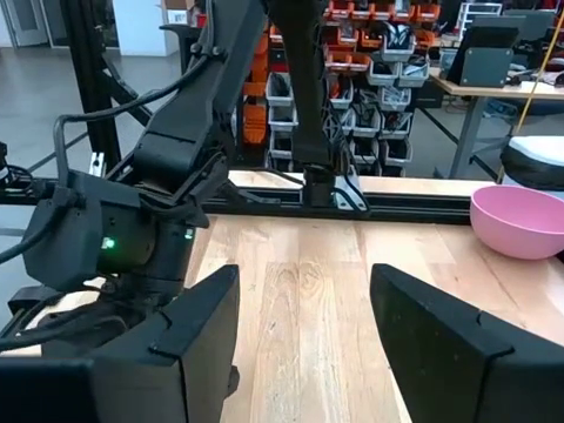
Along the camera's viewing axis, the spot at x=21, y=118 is 3453 mm out.
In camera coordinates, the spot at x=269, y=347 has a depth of 426 mm.
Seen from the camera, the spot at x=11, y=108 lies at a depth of 3678 mm.
